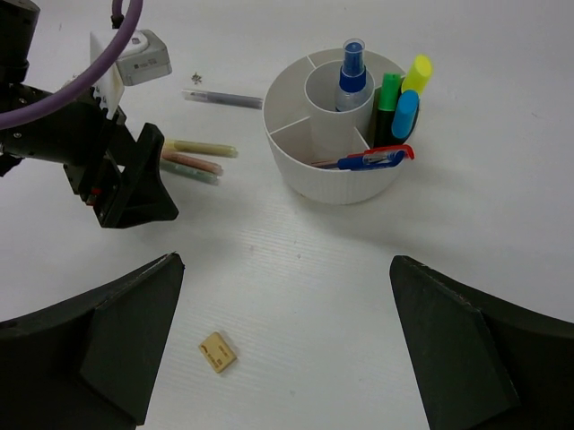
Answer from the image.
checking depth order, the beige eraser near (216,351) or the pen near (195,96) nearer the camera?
Going with the beige eraser.
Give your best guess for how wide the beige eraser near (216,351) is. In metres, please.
Approximately 0.023 metres.
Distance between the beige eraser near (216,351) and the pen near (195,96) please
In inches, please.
About 13.1 inches.
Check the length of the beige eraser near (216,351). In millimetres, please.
around 33 millimetres
